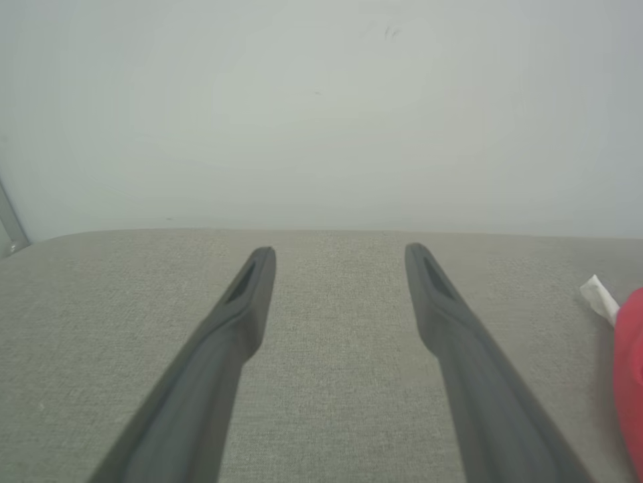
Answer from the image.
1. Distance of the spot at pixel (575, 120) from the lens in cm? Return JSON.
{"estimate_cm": 52.1}
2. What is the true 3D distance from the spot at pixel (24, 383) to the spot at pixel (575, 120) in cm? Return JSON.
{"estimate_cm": 77.4}
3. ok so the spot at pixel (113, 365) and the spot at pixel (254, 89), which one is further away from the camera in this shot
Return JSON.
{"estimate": "spot at pixel (254, 89)"}
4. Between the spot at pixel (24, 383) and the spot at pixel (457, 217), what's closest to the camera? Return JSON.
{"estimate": "spot at pixel (24, 383)"}
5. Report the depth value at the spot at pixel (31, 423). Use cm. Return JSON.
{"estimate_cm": 22.0}
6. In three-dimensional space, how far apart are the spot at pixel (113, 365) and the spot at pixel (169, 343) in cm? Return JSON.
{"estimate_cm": 3.8}
